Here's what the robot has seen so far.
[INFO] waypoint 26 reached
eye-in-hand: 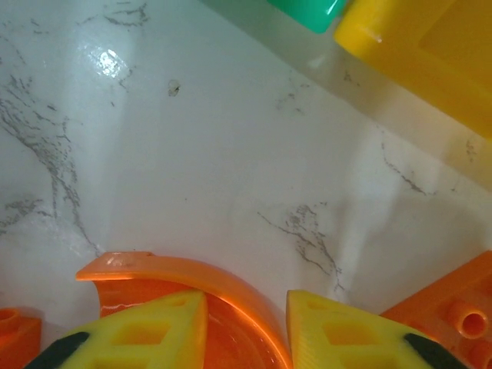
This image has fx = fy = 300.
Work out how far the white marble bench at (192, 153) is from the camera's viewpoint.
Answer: Around 9.8cm.
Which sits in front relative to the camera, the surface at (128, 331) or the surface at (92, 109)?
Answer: The surface at (128, 331), by the look of it.
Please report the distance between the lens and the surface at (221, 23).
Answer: About 9.5cm from the camera.
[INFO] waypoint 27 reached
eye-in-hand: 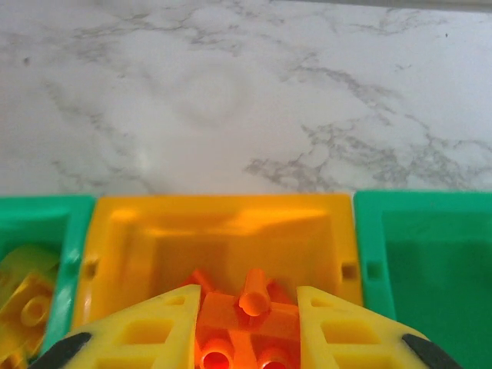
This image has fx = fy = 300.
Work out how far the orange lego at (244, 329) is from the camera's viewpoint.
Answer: Its depth is about 9.2cm.
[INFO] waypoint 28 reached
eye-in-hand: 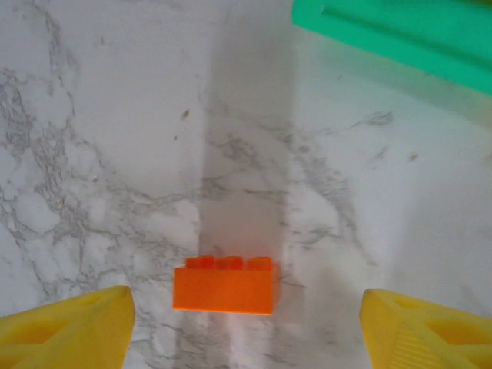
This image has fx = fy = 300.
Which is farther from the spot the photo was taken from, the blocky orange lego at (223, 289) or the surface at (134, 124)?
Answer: That's the surface at (134, 124).
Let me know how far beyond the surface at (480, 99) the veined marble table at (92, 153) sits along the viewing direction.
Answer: 4.9cm behind.
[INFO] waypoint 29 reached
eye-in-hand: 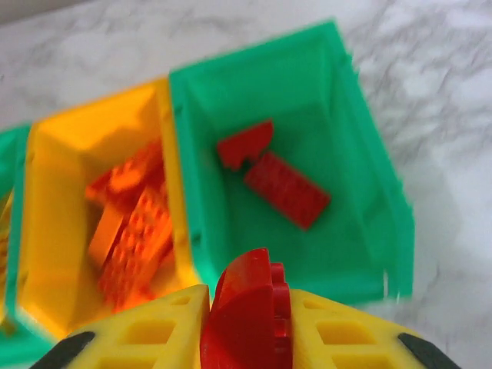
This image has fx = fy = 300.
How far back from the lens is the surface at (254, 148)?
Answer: I'd estimate 23.7cm.
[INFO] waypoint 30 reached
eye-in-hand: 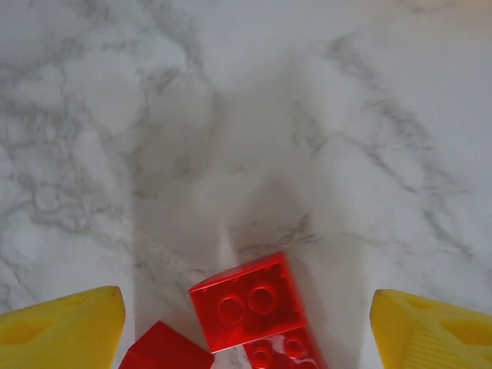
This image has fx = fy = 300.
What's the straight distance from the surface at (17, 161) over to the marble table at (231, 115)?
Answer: Somewhere around 13.9cm.
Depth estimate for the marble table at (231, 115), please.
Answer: That's 16.4cm.
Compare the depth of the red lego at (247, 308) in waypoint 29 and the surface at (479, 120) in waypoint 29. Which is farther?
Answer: the surface at (479, 120) in waypoint 29
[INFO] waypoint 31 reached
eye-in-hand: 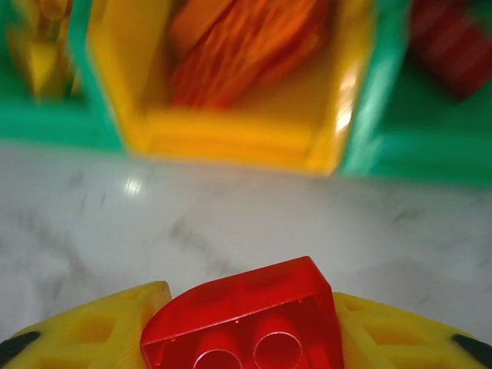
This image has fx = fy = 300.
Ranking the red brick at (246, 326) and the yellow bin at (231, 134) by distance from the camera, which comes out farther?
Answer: The yellow bin is the more distant one.
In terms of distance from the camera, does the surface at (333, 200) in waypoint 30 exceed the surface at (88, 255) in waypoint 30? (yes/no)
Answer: No
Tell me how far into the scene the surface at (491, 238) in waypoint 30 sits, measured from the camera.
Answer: Roughly 14.2cm from the viewpoint.
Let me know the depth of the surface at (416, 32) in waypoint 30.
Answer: Estimated at 14.8cm.
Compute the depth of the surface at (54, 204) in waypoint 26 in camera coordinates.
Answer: Its depth is about 9.8cm.
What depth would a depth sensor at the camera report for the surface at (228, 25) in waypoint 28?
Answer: The surface at (228, 25) in waypoint 28 sits about 19.7cm away.
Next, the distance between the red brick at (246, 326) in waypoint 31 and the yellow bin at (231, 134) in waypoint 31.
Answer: I'd say 10.9cm.
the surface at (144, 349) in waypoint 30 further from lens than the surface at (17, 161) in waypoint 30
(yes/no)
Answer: No
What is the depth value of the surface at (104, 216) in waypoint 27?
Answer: It's roughly 13.9cm from the lens.
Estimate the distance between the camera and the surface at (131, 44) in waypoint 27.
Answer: Looks like 27.2cm.
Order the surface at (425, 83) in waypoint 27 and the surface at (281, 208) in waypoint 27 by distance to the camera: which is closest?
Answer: Pretty sure it's the surface at (281, 208) in waypoint 27.
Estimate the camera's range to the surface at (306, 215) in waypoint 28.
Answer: That's 16.7cm.
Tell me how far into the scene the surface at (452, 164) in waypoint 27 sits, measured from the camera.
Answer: Around 21.7cm.
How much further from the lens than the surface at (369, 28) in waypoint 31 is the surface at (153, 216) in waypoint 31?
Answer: Approximately 8.8cm.
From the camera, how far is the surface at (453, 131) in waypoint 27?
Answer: Approximately 22.5cm.
